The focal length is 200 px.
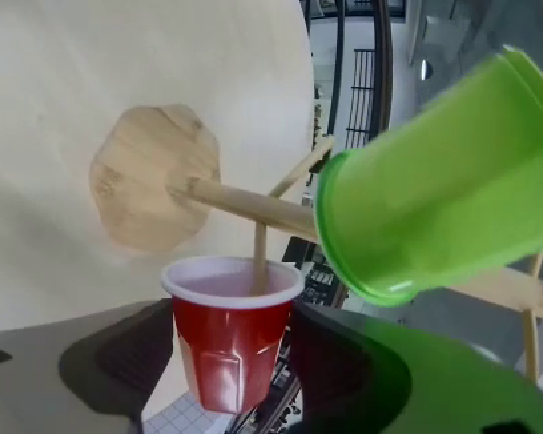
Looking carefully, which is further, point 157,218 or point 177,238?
point 177,238

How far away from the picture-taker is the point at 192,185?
0.534 ft

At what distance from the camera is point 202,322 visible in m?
0.075

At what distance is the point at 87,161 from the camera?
11.4cm

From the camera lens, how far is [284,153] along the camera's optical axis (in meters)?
0.468

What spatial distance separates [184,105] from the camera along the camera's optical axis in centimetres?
18.3

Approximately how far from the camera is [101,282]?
152mm

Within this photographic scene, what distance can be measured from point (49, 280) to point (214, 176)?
0.713 feet

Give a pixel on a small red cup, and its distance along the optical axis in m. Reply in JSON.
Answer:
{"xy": [230, 333], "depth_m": 0.076}

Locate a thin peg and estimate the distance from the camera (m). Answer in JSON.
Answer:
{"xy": [260, 244], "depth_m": 0.117}

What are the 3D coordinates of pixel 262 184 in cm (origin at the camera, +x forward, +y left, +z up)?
(41.3, 1.7, 6.7)

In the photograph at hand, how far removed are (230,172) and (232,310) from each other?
0.255m

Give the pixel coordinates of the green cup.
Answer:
[457, 180]

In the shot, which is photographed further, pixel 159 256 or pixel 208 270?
pixel 159 256

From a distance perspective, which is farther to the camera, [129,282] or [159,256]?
[159,256]

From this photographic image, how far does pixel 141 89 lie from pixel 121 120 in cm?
3.8

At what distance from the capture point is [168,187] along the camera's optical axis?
184 mm

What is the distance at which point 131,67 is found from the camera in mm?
120

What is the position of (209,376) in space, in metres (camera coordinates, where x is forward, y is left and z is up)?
(0.082, 0.027, -0.079)

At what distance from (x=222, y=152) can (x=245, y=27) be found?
199mm
